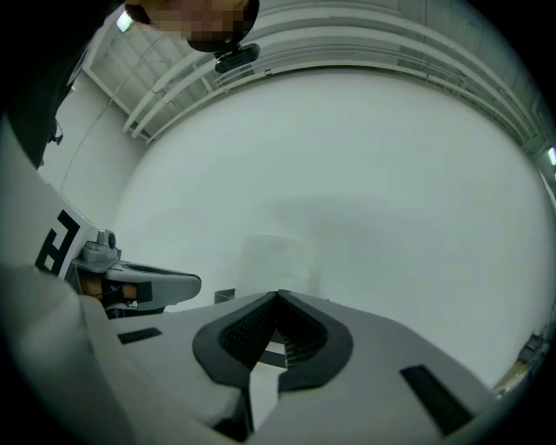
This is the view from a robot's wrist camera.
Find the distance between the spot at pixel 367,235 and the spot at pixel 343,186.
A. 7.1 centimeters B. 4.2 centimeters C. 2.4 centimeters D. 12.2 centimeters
D
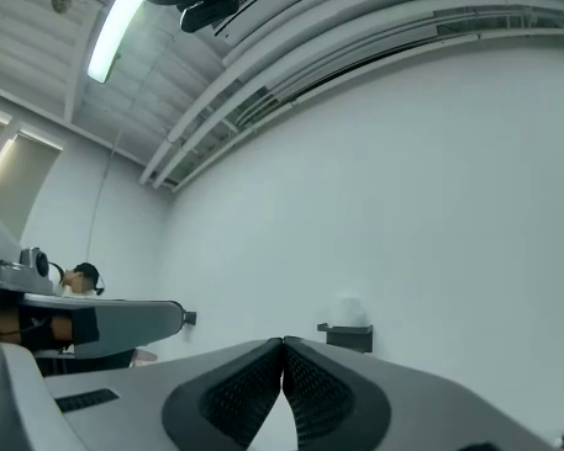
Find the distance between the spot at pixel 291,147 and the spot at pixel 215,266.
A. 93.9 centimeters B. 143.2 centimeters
A
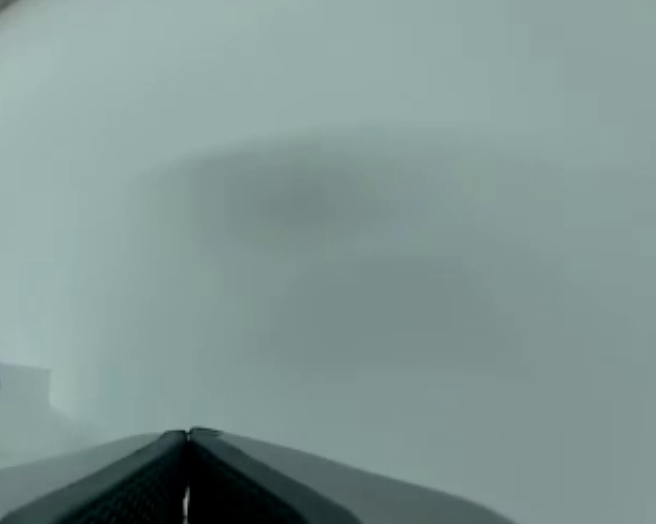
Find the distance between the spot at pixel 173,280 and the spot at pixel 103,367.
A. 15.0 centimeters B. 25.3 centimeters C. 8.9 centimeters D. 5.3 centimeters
C
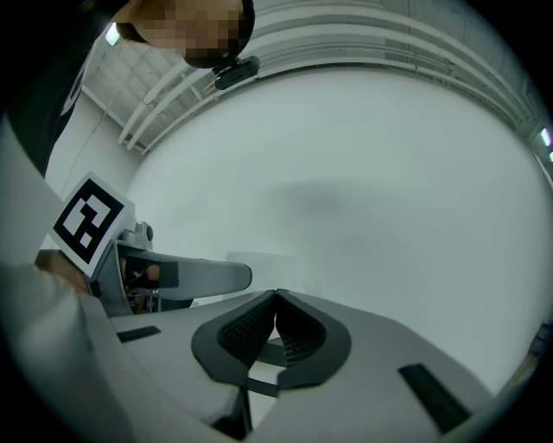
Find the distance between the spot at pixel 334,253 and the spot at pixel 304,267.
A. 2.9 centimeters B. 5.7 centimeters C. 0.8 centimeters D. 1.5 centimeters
B
